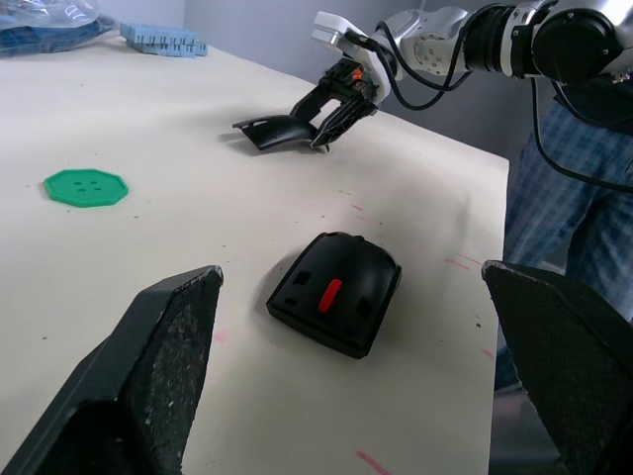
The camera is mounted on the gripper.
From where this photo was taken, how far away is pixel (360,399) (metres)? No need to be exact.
0.18 metres
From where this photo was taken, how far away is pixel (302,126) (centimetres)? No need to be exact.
43 centimetres
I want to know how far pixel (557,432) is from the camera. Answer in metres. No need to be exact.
0.07 metres
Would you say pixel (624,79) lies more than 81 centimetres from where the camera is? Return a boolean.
false
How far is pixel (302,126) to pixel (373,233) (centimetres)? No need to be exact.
18 centimetres
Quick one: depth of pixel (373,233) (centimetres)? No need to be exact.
32 centimetres
